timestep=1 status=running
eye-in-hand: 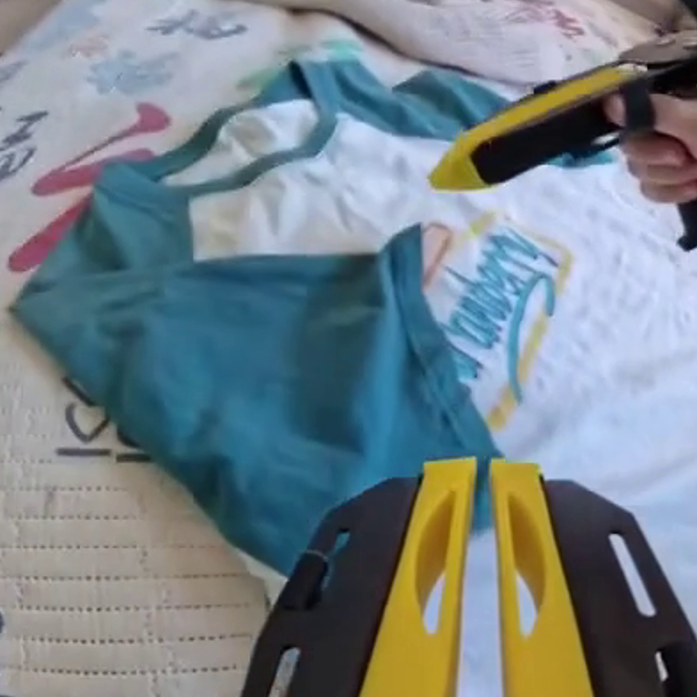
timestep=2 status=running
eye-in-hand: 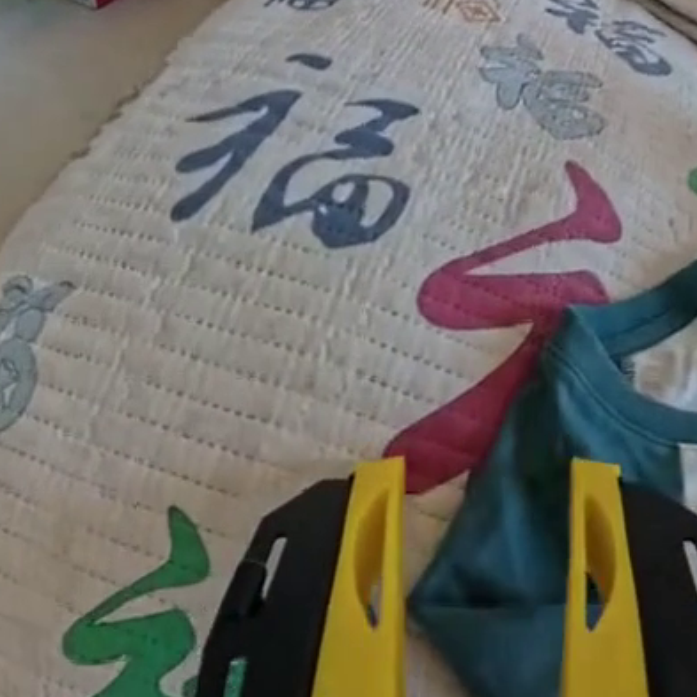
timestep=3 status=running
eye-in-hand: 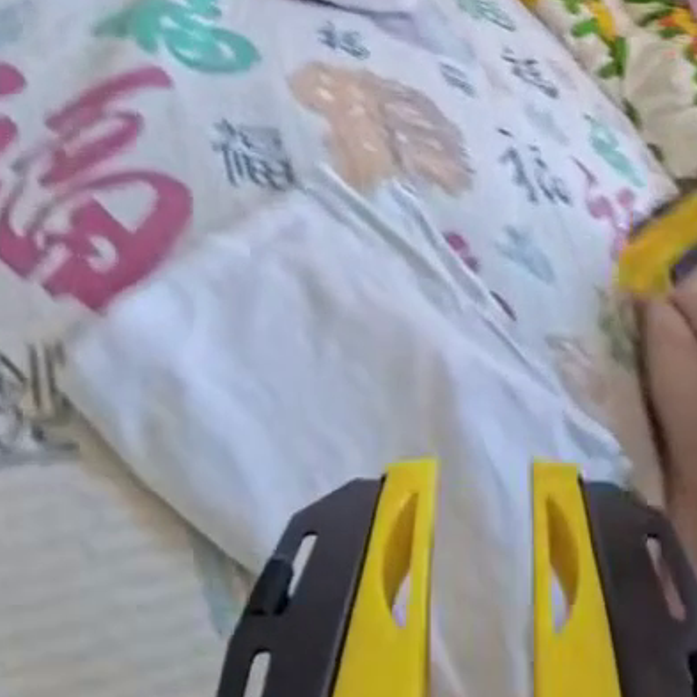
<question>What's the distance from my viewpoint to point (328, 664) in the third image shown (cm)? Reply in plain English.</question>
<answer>It's roughly 6.8 cm from the lens.</answer>
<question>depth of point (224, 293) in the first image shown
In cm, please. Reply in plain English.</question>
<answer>Roughly 30.9 cm.</answer>
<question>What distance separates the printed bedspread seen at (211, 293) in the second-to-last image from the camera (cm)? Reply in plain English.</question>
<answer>I'd estimate 21.3 cm.</answer>
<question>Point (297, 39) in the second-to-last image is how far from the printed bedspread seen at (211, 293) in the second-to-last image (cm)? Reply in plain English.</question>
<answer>It's about 18.2 cm.</answer>
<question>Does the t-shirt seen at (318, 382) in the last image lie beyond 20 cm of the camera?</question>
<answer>Yes</answer>
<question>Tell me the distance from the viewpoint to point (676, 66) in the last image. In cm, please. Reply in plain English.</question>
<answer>Roughly 95.9 cm from the viewpoint.</answer>
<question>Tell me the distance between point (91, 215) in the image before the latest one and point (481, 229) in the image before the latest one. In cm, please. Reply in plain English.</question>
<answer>About 18.9 cm, straight-line.</answer>
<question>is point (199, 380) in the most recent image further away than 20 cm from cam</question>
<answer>Yes</answer>
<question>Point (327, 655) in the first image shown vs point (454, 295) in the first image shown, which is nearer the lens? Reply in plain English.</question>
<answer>Point (327, 655) in the first image shown sits closer.</answer>
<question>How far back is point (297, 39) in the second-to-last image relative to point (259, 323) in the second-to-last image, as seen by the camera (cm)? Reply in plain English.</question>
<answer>7.9 cm.</answer>
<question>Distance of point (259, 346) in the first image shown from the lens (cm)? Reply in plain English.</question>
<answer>Roughly 29.6 cm.</answer>
